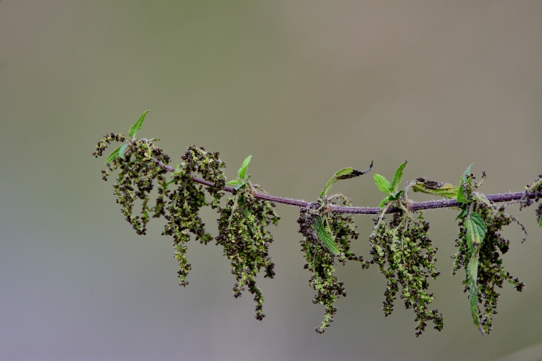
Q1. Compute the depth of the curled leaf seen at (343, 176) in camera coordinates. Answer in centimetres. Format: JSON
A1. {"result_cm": 20}

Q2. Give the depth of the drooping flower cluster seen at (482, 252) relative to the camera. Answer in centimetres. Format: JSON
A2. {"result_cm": 17}

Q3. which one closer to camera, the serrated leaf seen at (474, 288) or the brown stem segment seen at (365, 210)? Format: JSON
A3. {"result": "serrated leaf"}

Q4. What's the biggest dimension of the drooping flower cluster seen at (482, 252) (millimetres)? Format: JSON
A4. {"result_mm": 51}

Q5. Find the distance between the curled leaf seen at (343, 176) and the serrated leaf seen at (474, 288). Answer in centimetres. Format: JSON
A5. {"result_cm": 6}

